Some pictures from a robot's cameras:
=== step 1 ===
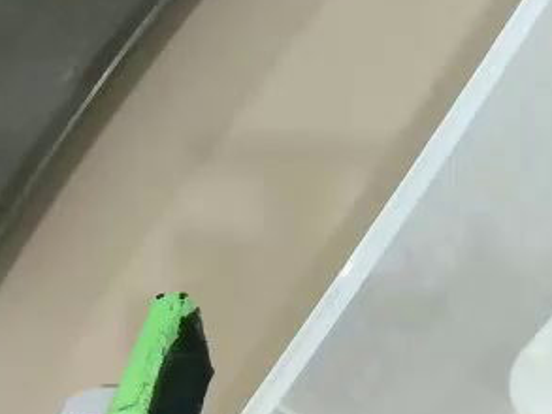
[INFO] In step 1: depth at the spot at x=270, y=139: 9.8 inches.
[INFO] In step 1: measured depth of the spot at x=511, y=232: 9.7 inches.
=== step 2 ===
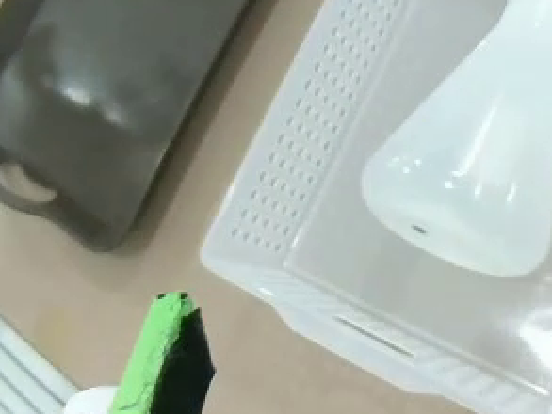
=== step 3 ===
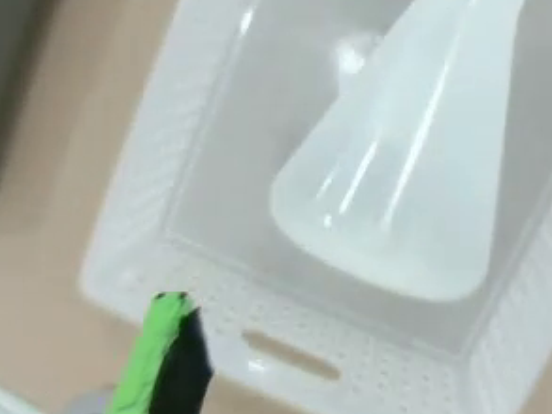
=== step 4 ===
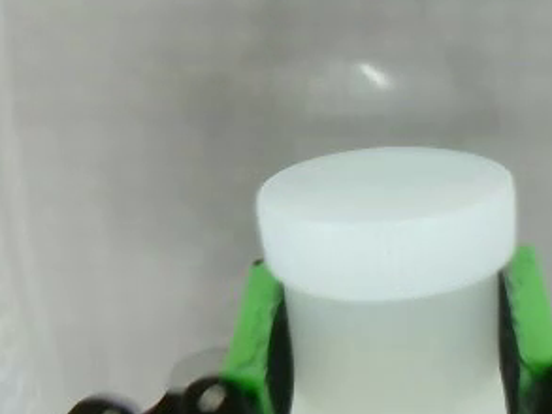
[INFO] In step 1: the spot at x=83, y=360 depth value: 9.9 inches.
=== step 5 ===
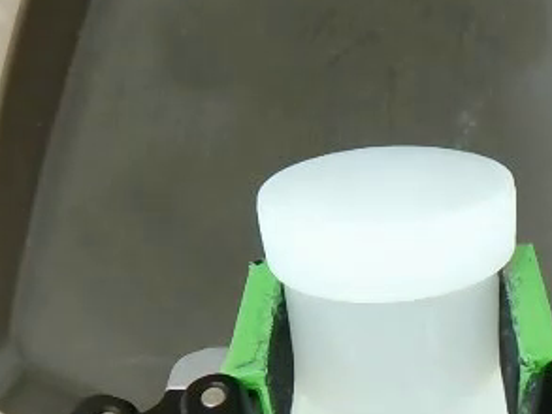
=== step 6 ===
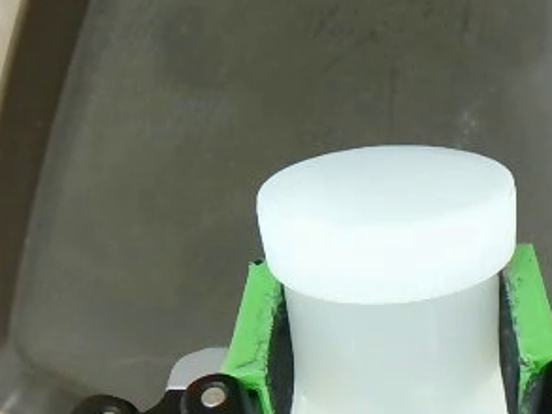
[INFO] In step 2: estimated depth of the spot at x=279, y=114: 15.4 inches.
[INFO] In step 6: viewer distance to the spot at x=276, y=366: 4.9 inches.
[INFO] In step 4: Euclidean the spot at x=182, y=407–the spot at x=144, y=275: 3.6 inches.
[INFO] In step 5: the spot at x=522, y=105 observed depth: 9.9 inches.
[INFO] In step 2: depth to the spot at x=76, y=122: 22.2 inches.
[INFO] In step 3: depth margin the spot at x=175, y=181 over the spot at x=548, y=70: 1.9 inches.
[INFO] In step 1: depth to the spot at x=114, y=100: 9.9 inches.
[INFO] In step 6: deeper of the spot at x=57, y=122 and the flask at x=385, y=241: The spot at x=57, y=122.
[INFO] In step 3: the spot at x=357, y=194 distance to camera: 11.0 inches.
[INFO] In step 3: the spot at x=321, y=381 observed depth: 12.7 inches.
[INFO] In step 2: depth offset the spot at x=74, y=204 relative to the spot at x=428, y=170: 8.3 inches.
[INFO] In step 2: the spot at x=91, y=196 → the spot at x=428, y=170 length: 12.0 inches.
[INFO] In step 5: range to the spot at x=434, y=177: 5.3 inches.
